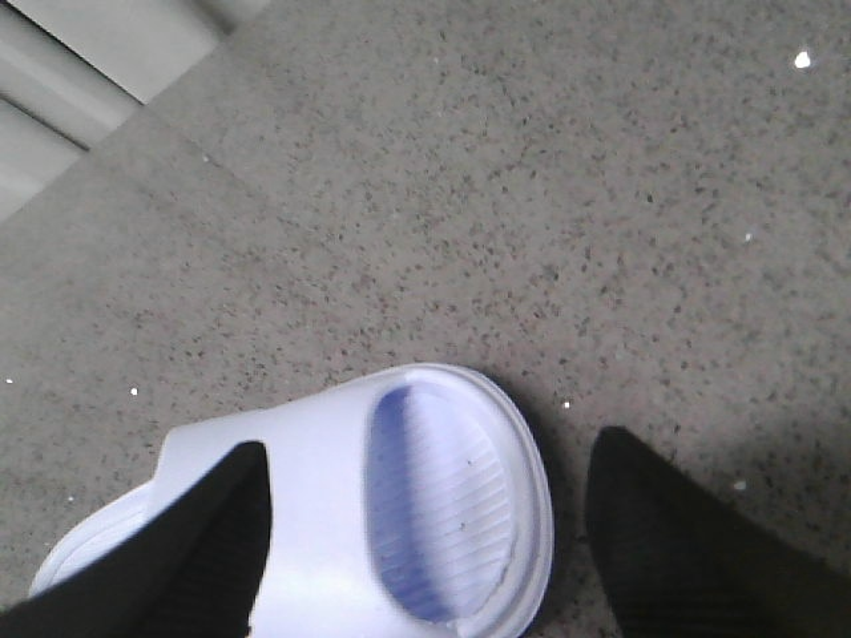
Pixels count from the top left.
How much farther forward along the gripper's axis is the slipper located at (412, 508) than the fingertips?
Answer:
2.9 in
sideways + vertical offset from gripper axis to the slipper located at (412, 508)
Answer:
left 0.2 in, down 2.5 in
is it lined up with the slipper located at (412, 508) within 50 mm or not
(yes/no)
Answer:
no
